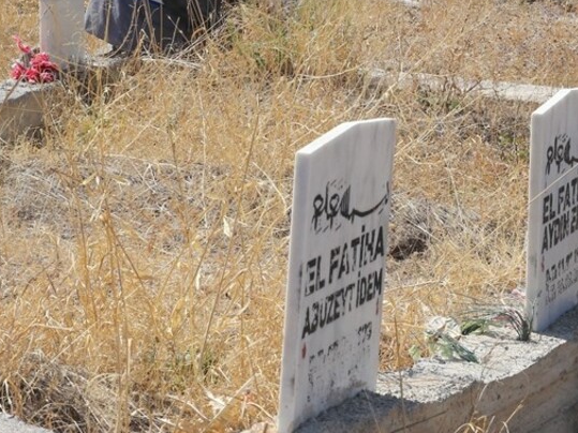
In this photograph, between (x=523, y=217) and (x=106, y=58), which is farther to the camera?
(x=106, y=58)

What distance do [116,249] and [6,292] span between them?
0.40 meters

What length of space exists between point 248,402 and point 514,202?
104 inches

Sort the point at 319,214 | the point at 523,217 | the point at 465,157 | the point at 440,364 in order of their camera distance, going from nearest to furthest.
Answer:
the point at 319,214 < the point at 440,364 < the point at 523,217 < the point at 465,157

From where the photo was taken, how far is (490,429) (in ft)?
12.2

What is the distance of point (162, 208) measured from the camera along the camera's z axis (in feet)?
18.3

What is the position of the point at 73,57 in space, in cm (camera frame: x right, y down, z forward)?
(-115, -85, 758)

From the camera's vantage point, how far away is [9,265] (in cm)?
494

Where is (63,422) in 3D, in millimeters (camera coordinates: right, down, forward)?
(-606, 559, 3829)

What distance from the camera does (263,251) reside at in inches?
200

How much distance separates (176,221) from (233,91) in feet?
4.77

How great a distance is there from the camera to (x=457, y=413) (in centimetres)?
360

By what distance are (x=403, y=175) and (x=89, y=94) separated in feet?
6.44

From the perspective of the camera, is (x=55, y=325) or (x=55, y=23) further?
(x=55, y=23)

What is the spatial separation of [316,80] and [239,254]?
2573 millimetres

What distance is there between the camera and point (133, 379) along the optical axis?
3.80m

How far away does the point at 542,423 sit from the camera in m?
4.04

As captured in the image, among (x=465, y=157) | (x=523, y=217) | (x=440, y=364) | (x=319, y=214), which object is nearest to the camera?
(x=319, y=214)

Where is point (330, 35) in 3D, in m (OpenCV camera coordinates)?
(0.22, -0.96, 7.36)

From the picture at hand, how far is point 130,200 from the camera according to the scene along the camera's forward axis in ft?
18.9

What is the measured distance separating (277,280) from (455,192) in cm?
157

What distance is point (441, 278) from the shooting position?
194 inches

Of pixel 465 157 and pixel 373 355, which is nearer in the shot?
pixel 373 355
